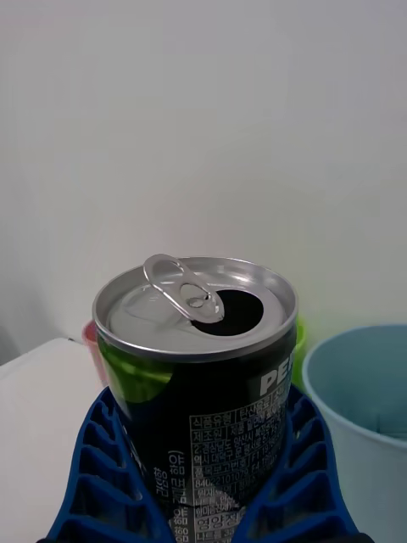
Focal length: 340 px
### For the log: distance between the spot at column 358, row 30 and the light blue bin located at column 359, row 406?
0.396 metres

### Which sits in front relative to the camera, the light blue bin located at column 359, row 406 or the spot at column 140, row 6?
the light blue bin located at column 359, row 406

### From the camera's point of view, is the spot at column 128, row 265 or the spot at column 369, row 348 farther away?
the spot at column 128, row 265

### Please report the distance between the lens and the spot at column 358, row 30.
0.347 metres

### Which is closer to where the photo was taken from, the spot at column 196, row 62 or the spot at column 15, row 27?
the spot at column 196, row 62

